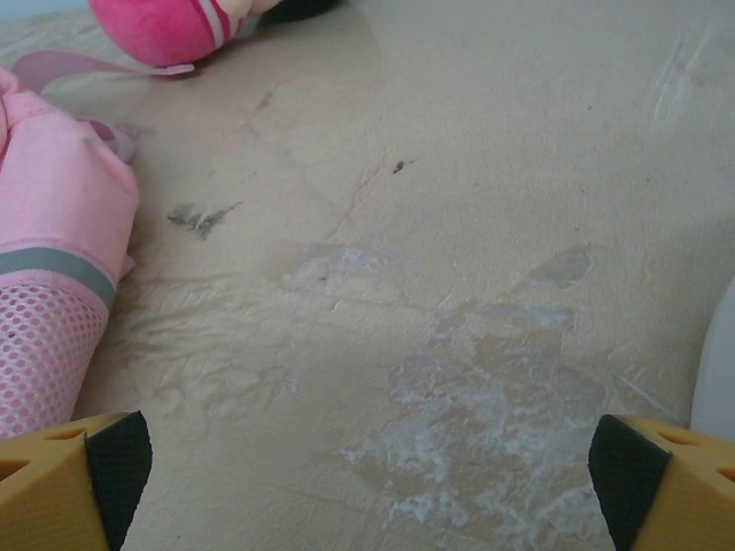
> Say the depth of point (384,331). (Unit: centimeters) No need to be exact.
16 centimetres.
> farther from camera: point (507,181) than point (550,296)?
Yes.
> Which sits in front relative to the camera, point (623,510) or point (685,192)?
Point (623,510).
